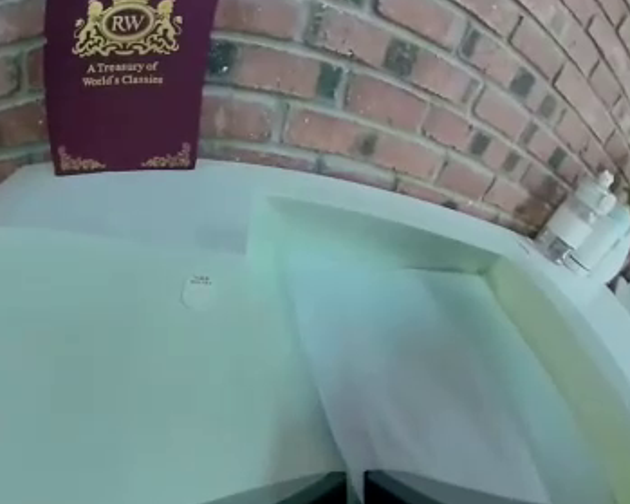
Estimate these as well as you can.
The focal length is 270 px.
Q1. How far would I have to move to get from the spot at pixel <425, 120> to the spot at pixel <194, 203> in a straight line? [millimeters] Answer in a sentence.
A1. The segment joining the spot at pixel <425, 120> and the spot at pixel <194, 203> has a length of 303 mm.

Q2. Compare the spot at pixel <466, 205> with the spot at pixel <194, 203>: which one is closer to the camera? Answer in a sentence.
A2. The spot at pixel <466, 205> and the spot at pixel <194, 203> differ in depth, and the closer of them is the spot at pixel <194, 203>.

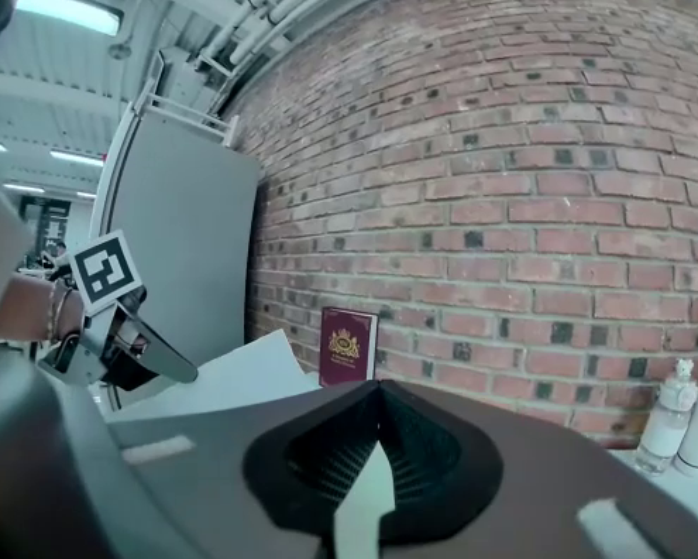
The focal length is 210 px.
Q3. How far would I have to move to get from the spot at pixel <317, 93> to the spot at pixel <236, 290> in a straight line? [millimeters] Answer in a sentence.
A3. The segment joining the spot at pixel <317, 93> and the spot at pixel <236, 290> has a length of 855 mm.

Q4. Compare the spot at pixel <243, 187> with the spot at pixel <529, 256>: which one is closer to the camera? Answer in a sentence.
A4. The spot at pixel <243, 187> and the spot at pixel <529, 256> differ in depth, and the closer of them is the spot at pixel <529, 256>.

